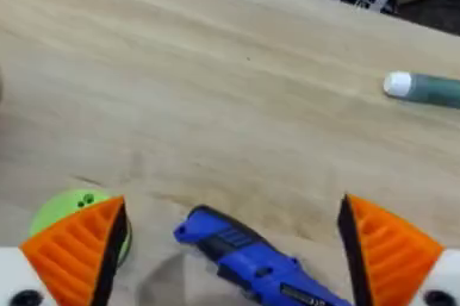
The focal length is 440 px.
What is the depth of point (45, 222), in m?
0.404
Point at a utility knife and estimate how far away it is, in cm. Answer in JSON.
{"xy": [272, 280], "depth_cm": 36.2}
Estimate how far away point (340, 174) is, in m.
0.480
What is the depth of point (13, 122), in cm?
45.2
